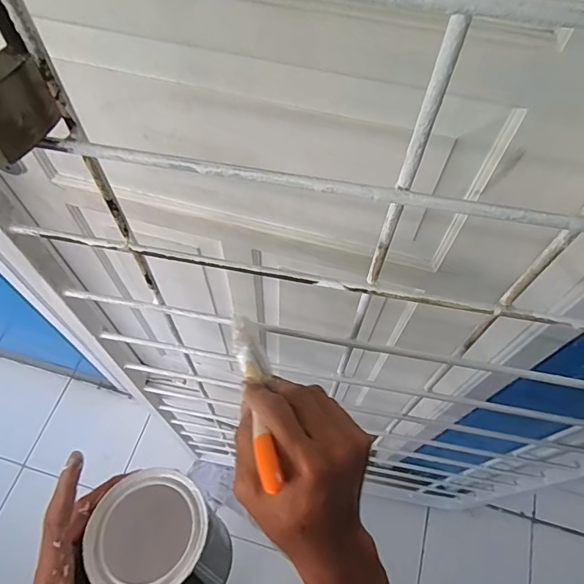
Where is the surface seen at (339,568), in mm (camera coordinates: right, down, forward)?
(32, 186, 303)

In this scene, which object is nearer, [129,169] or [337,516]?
[337,516]

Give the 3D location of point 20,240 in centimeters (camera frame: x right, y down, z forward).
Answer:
(-24.2, -4.6, 40.3)

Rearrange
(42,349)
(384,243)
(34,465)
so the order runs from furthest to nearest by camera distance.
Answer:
(42,349) > (34,465) > (384,243)

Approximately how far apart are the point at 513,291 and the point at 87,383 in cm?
144.6

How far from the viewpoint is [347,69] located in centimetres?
43.1

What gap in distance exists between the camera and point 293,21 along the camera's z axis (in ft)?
1.321

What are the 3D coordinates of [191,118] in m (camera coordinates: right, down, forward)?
(-0.120, -0.208, 0.541)

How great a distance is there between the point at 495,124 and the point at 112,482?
0.486 meters

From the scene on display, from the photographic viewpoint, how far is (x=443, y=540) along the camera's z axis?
1.322m

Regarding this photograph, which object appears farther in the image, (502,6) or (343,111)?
(343,111)

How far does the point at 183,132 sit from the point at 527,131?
383 mm

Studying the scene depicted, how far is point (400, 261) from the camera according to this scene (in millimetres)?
639

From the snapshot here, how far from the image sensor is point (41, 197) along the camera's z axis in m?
0.750

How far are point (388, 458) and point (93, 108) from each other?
1.127 meters

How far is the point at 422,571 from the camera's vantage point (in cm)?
127.1

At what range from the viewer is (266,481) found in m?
0.267

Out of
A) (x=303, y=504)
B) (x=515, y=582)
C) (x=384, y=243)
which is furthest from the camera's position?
(x=515, y=582)

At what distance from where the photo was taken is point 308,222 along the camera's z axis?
64.2cm

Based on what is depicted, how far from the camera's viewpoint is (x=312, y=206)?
0.619m

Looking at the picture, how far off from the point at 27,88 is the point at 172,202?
1.469 feet

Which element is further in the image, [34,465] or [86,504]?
[34,465]

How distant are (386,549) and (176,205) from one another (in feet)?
3.904
